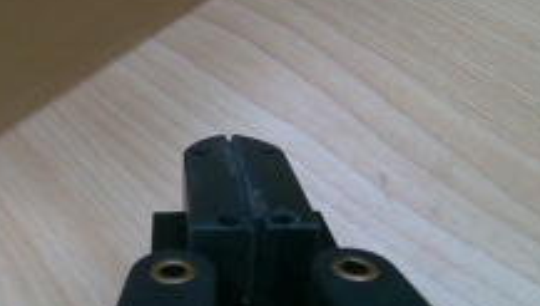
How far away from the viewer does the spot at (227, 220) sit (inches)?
approximately 3.1 inches
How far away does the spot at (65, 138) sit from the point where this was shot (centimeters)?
approximately 15.5 centimeters
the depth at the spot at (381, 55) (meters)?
approximately 0.184 meters
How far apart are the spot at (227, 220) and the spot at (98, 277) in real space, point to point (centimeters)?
approximately 7.1 centimeters
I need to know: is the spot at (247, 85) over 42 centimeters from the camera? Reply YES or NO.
NO
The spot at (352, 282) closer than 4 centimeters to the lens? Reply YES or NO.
NO
